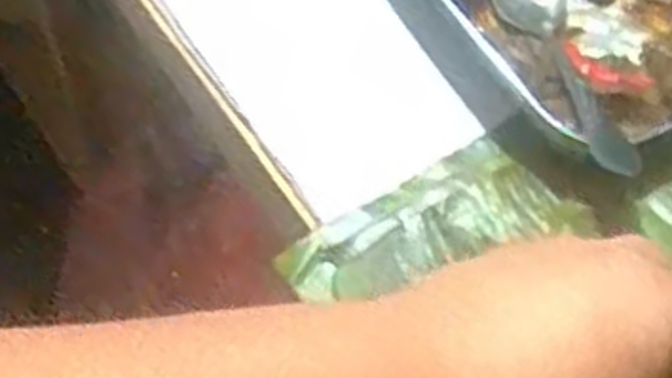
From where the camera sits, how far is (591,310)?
335mm

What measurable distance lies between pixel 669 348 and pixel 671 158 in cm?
17.9

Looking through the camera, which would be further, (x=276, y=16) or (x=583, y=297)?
(x=276, y=16)

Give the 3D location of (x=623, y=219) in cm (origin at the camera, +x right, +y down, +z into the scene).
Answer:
(12.3, 1.3, 48.5)

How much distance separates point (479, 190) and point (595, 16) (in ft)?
0.416

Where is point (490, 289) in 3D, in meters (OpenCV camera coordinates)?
(0.047, 0.030, 0.341)

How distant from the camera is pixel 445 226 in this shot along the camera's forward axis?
48.9cm

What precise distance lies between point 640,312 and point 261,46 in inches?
19.92

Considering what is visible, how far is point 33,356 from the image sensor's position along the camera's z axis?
292 mm

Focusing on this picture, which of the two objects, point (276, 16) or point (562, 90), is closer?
point (562, 90)

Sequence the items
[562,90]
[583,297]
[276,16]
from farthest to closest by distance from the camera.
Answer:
1. [276,16]
2. [562,90]
3. [583,297]

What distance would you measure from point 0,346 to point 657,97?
1.089 ft

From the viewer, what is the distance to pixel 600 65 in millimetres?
538

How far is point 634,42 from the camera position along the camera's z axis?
55.6 centimetres

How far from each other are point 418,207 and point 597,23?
0.149m

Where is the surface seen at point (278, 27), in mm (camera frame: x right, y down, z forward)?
(-41, -114, 802)

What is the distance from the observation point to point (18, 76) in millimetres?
1270

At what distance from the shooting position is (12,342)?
0.970 feet

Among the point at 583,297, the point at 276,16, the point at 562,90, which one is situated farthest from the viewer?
the point at 276,16

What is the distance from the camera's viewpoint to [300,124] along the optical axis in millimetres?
794

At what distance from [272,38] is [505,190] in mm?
341

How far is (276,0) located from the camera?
801 mm
